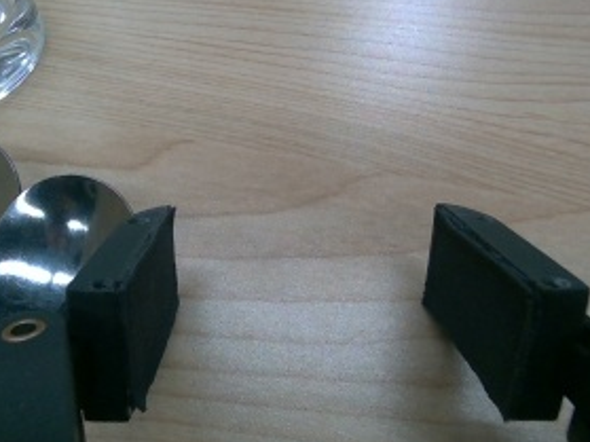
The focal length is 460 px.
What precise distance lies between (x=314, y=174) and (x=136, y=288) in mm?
68

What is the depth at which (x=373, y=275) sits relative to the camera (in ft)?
0.366

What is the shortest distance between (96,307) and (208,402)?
0.043 metres

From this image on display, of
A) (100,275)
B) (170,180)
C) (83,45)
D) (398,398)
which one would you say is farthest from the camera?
(83,45)

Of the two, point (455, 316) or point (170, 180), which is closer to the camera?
point (455, 316)

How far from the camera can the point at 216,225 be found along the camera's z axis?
11.7 centimetres

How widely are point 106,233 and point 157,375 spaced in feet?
0.108

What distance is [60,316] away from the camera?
0.064m

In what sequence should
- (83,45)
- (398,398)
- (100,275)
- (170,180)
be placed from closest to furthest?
(100,275) → (398,398) → (170,180) → (83,45)

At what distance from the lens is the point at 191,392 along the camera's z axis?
9.7 cm

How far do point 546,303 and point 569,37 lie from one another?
0.130 meters

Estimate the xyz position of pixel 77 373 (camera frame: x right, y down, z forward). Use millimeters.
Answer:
(-29, 20, 59)

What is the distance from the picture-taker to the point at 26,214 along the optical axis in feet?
0.306

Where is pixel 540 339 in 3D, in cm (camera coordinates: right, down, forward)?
(3.5, 1.7, 6.8)

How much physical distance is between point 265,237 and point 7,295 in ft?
0.191

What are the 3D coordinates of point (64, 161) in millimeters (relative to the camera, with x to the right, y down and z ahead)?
(-65, -17, 125)

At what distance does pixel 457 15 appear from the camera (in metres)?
0.161

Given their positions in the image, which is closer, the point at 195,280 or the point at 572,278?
the point at 572,278

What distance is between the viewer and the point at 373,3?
0.537 feet

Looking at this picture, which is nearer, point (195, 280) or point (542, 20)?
point (195, 280)

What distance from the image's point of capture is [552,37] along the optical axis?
15.7 centimetres

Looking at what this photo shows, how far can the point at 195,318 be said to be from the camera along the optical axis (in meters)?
0.105

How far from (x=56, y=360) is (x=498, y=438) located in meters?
0.085
